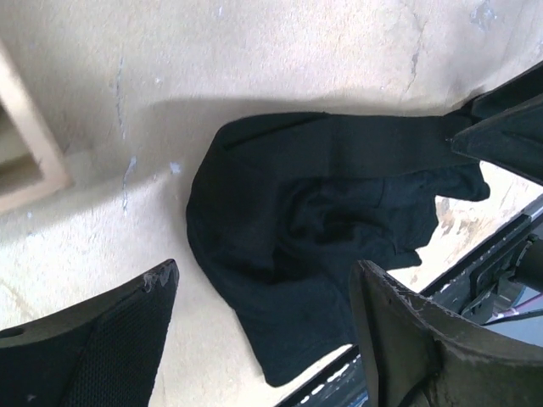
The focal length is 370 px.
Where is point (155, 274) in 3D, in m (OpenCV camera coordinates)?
(-0.039, 0.024, 0.125)

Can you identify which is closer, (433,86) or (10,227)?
(10,227)

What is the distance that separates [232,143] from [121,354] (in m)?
0.125

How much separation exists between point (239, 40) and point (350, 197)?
117 mm

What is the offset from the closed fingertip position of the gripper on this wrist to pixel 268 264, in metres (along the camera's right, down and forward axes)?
(-0.002, 0.011, 0.073)

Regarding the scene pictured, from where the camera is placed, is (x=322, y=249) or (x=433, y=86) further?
(x=433, y=86)

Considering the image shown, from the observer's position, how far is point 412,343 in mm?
87

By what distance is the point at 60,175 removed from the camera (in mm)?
123

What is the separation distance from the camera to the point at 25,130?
114 mm

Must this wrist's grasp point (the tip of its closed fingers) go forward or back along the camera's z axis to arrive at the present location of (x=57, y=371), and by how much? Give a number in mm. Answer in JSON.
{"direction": "back", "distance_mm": 77}

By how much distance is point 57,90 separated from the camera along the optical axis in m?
0.156

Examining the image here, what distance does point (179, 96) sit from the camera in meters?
0.183

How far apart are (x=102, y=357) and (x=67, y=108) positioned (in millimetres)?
116

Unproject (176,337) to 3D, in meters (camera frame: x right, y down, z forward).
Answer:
(-0.060, 0.084, 0.231)

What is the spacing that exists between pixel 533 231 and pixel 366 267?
44.0 cm

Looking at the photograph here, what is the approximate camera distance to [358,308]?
0.459ft

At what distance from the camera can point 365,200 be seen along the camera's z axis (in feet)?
0.812

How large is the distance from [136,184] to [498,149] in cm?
22.2

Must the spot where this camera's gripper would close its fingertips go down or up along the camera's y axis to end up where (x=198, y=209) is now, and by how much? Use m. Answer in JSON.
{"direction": "up", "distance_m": 0.023}

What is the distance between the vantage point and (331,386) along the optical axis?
337 millimetres

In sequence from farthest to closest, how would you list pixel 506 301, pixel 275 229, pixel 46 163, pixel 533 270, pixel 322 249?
pixel 506 301 > pixel 533 270 > pixel 322 249 > pixel 275 229 > pixel 46 163

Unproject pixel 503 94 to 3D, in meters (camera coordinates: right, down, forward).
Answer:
(0.172, -0.081, 0.260)

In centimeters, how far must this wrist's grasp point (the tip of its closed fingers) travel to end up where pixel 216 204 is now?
6.3

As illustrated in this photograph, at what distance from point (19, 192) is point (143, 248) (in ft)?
0.284

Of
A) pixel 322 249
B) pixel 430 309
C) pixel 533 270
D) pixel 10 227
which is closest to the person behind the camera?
pixel 430 309

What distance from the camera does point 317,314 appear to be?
258 mm
